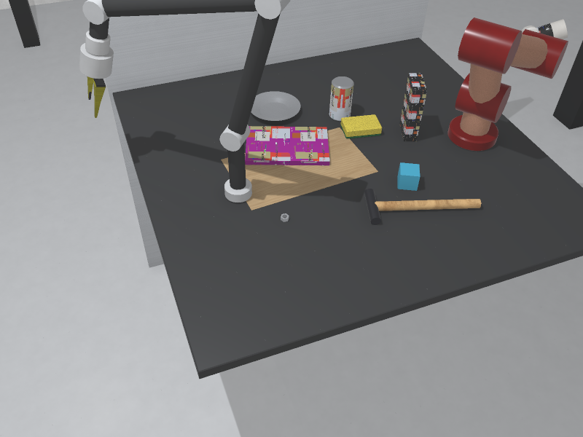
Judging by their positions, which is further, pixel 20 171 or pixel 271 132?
pixel 20 171

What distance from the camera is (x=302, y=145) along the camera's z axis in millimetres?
1700

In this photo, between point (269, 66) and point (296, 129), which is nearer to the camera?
point (296, 129)

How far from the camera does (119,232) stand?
265.0 cm

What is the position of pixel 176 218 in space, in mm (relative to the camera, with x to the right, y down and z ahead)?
(-292, 1, 1499)

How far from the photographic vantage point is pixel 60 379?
6.975ft

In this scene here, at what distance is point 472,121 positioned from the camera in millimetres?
1690

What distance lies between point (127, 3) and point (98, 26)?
11.7 cm

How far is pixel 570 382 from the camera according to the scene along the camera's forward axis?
215.9 cm

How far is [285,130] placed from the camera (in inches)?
68.82

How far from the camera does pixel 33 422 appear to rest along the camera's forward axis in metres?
2.009

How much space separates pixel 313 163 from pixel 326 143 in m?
0.091

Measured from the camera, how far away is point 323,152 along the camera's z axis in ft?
5.505

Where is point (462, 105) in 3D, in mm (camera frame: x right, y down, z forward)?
(484, -319, 1666)

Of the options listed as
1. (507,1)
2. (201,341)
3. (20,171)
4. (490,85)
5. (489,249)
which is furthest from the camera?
(507,1)

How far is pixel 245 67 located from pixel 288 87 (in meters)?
0.690

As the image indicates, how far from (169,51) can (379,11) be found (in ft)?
2.451

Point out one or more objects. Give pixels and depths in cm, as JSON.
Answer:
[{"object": "plate", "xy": [275, 105], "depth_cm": 185.9}, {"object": "hammer", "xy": [413, 205], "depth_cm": 152.1}]
